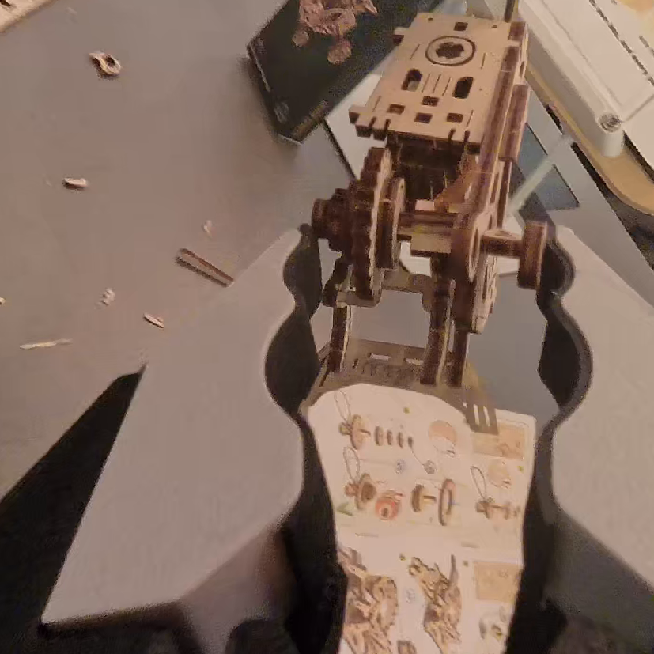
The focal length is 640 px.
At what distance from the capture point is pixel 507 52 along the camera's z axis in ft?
0.51

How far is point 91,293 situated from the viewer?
1.178ft

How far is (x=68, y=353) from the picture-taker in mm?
338

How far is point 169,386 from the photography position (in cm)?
9.4

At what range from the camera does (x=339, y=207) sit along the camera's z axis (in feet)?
0.47

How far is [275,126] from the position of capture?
484 millimetres

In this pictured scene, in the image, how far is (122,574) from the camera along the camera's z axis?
7.0 cm

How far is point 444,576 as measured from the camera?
14.18 inches

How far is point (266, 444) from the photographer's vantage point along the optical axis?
3.24 inches
